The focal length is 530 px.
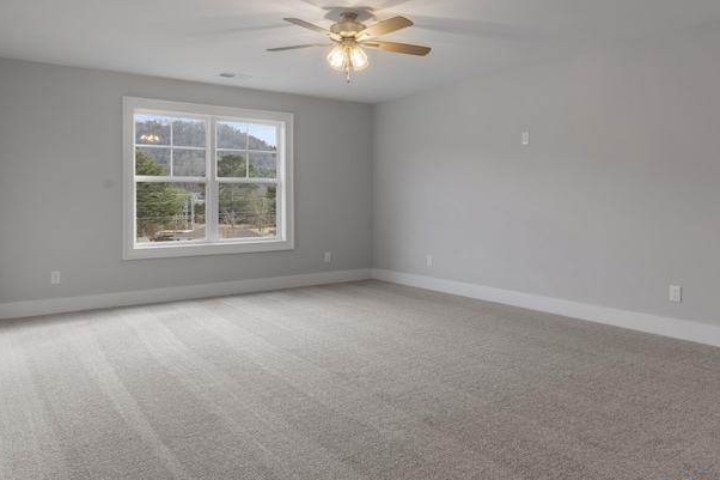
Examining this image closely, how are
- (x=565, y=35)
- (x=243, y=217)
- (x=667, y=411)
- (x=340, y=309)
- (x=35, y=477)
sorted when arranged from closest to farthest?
(x=35, y=477), (x=667, y=411), (x=565, y=35), (x=340, y=309), (x=243, y=217)

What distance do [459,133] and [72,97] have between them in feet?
13.6

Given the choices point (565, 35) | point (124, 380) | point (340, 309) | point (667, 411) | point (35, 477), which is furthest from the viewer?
point (340, 309)

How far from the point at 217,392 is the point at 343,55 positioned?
8.48ft

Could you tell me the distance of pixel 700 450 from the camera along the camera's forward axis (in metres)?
2.36

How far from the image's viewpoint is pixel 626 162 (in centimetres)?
463

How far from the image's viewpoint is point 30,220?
512 centimetres

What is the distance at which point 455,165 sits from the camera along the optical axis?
6.26 metres

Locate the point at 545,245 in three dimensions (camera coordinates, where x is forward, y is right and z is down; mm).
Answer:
(5305, 1873, 61)

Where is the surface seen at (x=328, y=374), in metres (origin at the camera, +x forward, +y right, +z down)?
(3.41, -0.21, 0.87)

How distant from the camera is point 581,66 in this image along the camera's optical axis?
16.1 ft

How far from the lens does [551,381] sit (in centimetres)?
328

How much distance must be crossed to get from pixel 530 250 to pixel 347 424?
3.45m

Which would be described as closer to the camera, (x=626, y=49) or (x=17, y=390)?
(x=17, y=390)

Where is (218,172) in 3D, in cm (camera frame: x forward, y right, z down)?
(631, -170, -80)

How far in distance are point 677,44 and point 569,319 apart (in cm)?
249

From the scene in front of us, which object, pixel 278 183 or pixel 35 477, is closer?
pixel 35 477

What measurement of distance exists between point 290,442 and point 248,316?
275cm

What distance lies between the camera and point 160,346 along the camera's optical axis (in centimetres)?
407

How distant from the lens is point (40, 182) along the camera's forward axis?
5148mm

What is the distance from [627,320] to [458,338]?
62.6 inches

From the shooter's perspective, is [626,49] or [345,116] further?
[345,116]

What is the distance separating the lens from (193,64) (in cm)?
522
